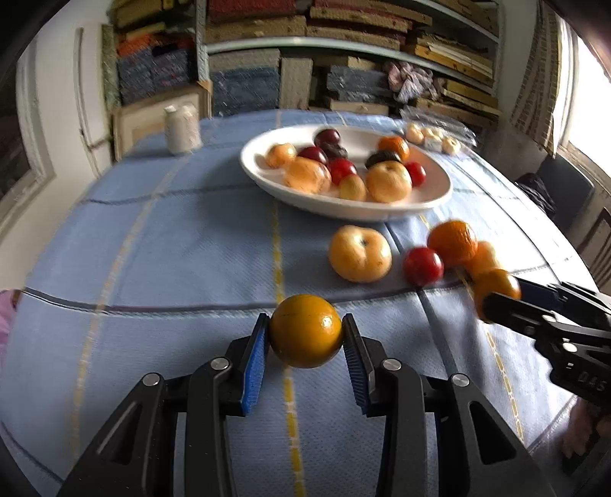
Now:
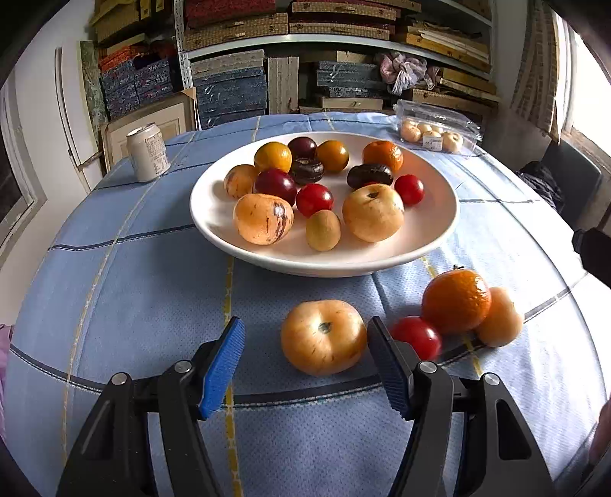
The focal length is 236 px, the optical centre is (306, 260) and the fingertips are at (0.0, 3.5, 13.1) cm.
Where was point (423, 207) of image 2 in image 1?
[424, 188]
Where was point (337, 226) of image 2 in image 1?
[363, 187]
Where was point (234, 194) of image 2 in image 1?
[273, 164]
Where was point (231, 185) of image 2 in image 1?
[272, 156]
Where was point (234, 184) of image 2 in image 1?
[275, 155]
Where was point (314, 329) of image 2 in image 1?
[356, 242]
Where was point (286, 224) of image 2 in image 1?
[326, 182]
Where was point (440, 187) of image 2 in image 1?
[438, 173]
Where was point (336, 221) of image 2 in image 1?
[362, 183]
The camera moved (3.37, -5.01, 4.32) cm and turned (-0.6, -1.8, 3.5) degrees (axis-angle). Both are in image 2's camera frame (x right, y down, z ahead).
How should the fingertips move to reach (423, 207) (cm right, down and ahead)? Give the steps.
Match in image 1: (424, 188)
Lens distortion: too large to triangulate
Depth: about 20.7 cm
Right of the camera: about 11.5 cm
Down from the camera: about -5.2 cm
Offset = (right, down, depth) - fingertips = (11.5, -5.2, 20.7) - (0.0, 3.5, 13.1) = (11.5, -8.7, 7.6) cm
Between the fingers? no
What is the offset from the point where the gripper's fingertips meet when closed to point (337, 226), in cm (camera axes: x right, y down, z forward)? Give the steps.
Match in image 1: (363, 187)
Lens distortion: too large to triangulate
Depth: about 16.1 cm
Right of the camera = (x - centre x) * depth / focal length = (337 - 306) * 16.1 / 236 = 2.1 cm
Down from the camera = (y - centre y) * depth / focal length = (226 - 260) * 16.1 / 236 = -2.3 cm
Offset = (right, down, depth) - fingertips = (2.1, -2.3, 16.1) - (0.0, 3.5, 13.1) = (2.1, -5.8, 3.0) cm
Between the fingers? no
